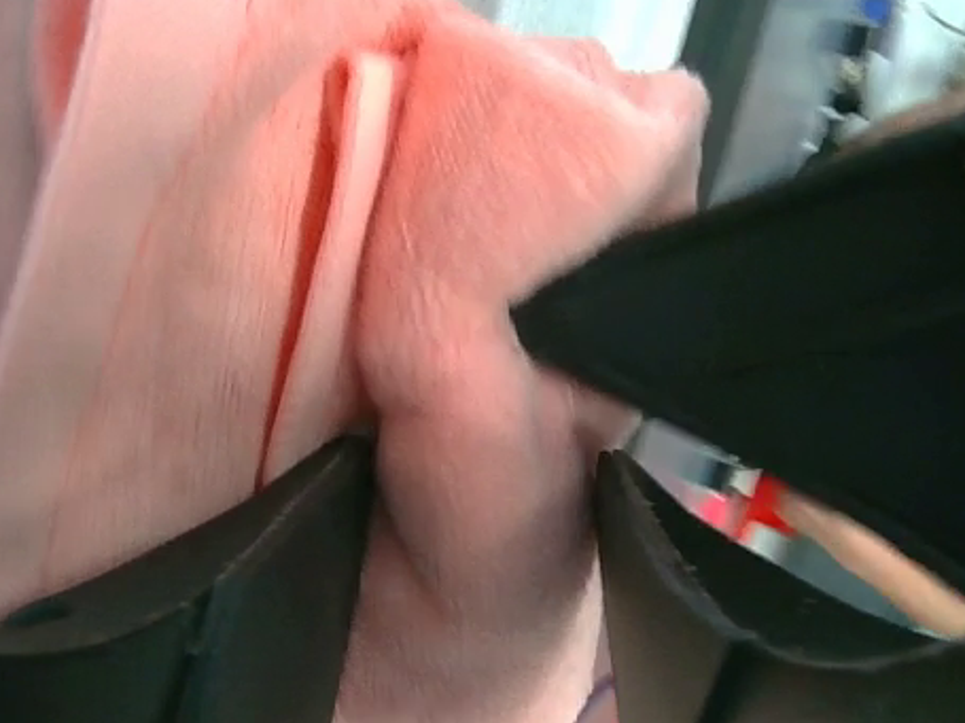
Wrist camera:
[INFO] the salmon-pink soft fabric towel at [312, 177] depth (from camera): 0.12 metres
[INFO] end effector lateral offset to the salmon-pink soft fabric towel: Left 0.02 metres
